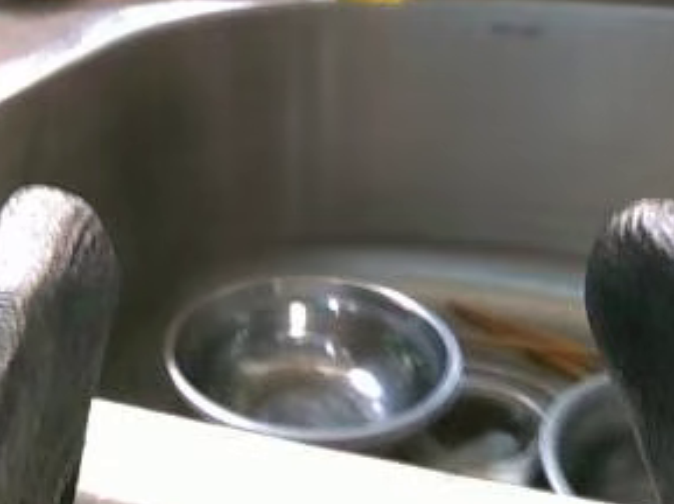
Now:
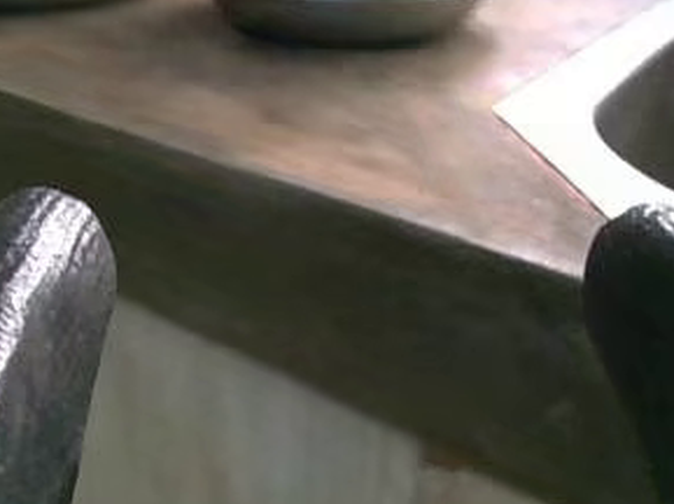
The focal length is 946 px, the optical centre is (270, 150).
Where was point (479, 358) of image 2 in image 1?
out of view
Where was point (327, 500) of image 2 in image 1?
out of view
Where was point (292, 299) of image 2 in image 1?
out of view
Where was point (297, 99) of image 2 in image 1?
out of view
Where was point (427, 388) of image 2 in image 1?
out of view
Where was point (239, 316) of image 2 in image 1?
out of view
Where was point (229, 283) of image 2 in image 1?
out of view
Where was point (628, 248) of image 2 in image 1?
on the gripper
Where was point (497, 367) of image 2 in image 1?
out of view
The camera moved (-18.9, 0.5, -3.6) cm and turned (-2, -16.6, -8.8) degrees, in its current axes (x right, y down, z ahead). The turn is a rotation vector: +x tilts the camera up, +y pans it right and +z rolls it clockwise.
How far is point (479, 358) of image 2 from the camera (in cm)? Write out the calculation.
Same point in image 1: out of view, so can't triangulate
Depth ≈ 28.3 cm
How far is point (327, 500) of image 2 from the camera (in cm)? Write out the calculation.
Same point in image 1: out of view, so can't triangulate
Depth ≈ 37.7 cm
